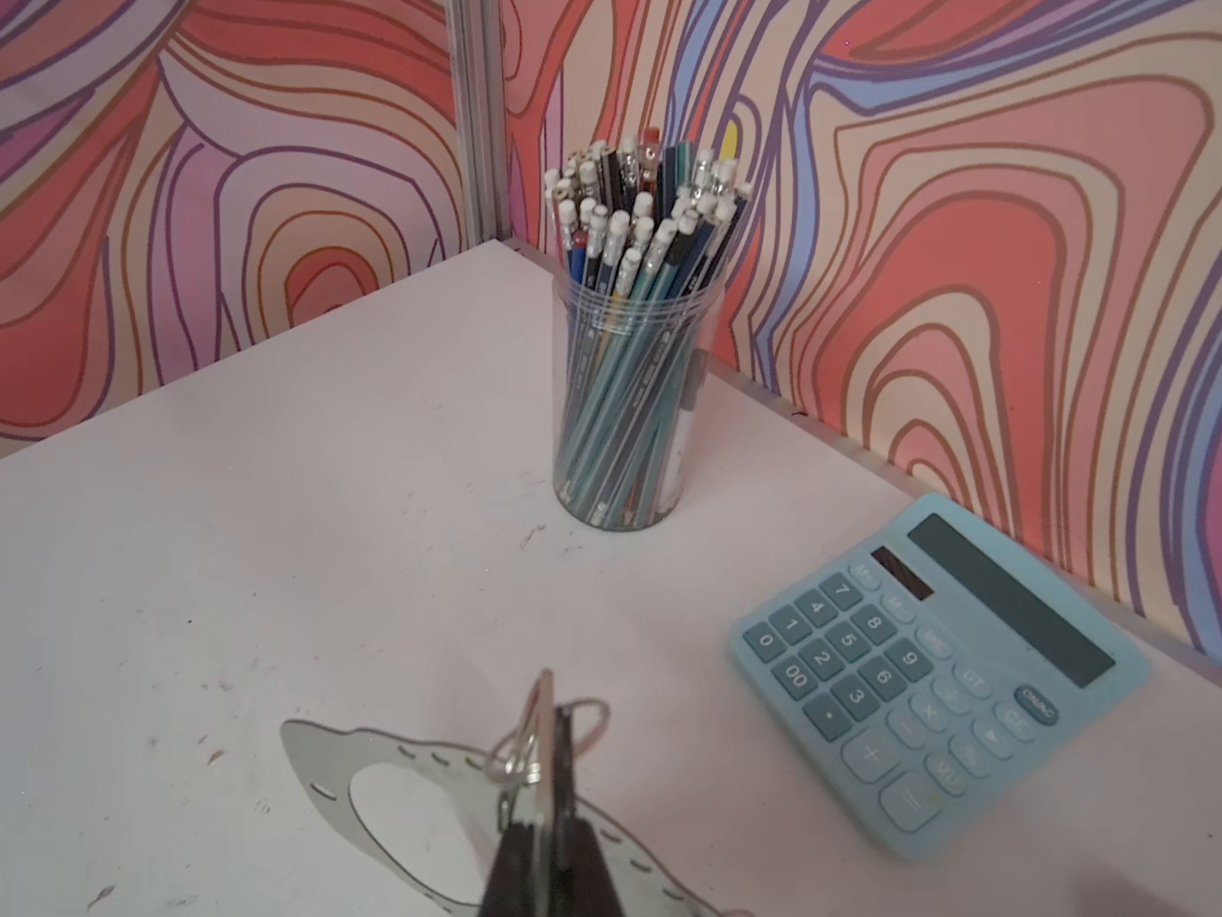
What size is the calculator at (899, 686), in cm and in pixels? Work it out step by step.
True size: about 15.6 cm
Opposite edges: (808, 758), (1050, 569)
Apparent size = sqrt((1050 - 808)^2 + (758 - 569)^2) = 307 px
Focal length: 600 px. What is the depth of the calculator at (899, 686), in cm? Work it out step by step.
Distance from the camera = focal length * true size / apparent size = 600 * 15.6 / 307 = 30.5 cm
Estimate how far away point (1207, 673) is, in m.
0.33
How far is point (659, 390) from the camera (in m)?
0.31
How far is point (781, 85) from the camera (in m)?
0.38
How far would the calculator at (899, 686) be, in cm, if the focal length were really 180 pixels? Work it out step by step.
Distance from the camera = focal length * true size / apparent size = 180 * 15.6 / 307 = 9.1 cm
